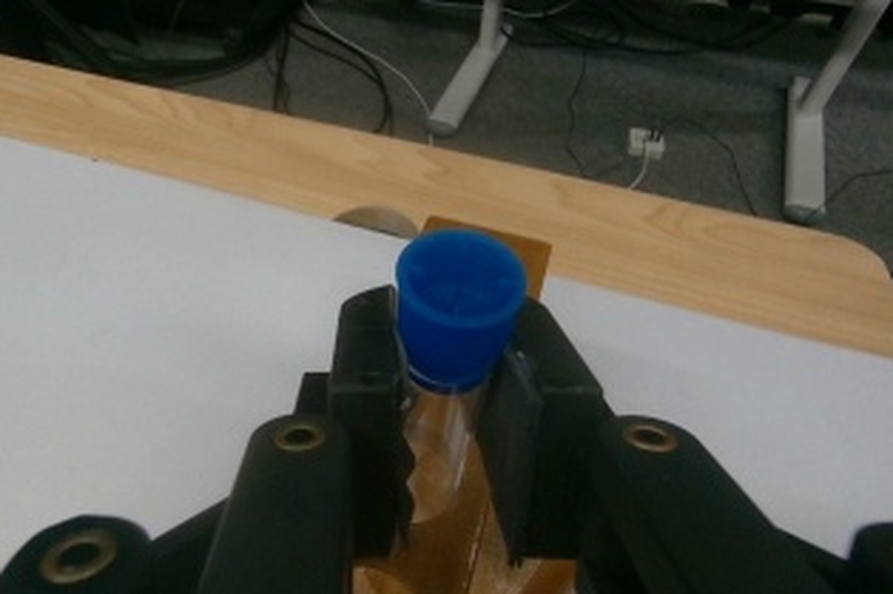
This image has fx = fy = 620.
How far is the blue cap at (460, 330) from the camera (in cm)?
8.6
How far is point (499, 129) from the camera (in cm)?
140.9
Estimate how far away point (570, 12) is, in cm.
174.3
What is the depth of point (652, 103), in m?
1.470
